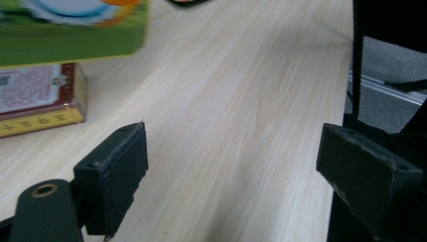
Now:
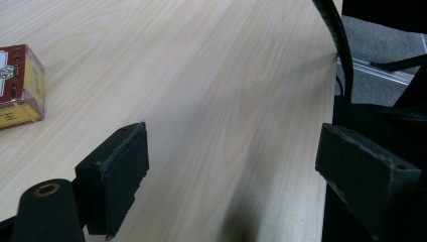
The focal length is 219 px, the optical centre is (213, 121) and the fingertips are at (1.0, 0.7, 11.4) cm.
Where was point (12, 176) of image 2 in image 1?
[60, 169]
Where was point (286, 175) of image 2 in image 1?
[296, 184]
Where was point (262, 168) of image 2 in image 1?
[274, 176]
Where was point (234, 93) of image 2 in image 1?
[251, 107]
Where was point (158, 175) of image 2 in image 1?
[181, 176]
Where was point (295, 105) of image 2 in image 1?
[306, 121]
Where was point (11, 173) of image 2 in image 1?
[59, 166]
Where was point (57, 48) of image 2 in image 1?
[97, 60]
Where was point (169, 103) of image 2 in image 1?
[192, 113]
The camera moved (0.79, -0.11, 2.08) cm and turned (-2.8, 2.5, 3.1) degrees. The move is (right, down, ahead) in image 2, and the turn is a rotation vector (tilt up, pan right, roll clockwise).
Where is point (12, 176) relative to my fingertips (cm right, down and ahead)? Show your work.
Match in image 1: (60, 169)
Lens distortion: small
Without the rotation = (60, 169) rotated by (2.8, -2.5, -3.1) degrees = (50, 168)
Parallax in x = 50 - 12 = 38 px
Pixels from centre = 50 - 213 = -163 px
Depth = (focal length * move right - pixels from centre * move ahead) / parallax = (219 * 0.79 - (-163) * 2.08) / 38 = (173.01 - (-339.04)) / 38 = 512.05 / 38 = 13.5 cm
Right of the camera ≈ -12.5 cm
Down from the camera ≈ 3.5 cm
Offset = (right, down, depth) - fingertips = (-12.5, 3.5, 13.5) - (1.0, 0.7, 11.4) = (-13.5, 2.8, 2.1) cm
Between the fingers? no
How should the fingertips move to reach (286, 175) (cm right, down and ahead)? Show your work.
Match in image 1: (296, 184)
Lens distortion: small
Without the rotation = (296, 184) rotated by (2.8, -2.5, -3.1) degrees = (287, 168)
Parallax in y = 168 - 175 = -7 px, too small to triangulate
Estimated depth ≈ 15.1 cm
Right of the camera = (x - centre x) * depth / focal length = (286 - 213) * 15.1 / 219 = 5.0 cm
Down from the camera = (y - centre y) * depth / focal length = (175 - 121) * 15.1 / 219 = 3.7 cm
Offset = (right, down, depth) - fingertips = (5.0, 3.7, 15.1) - (1.0, 0.7, 11.4) = (4.0, 3.0, 3.7) cm
Between the fingers? no
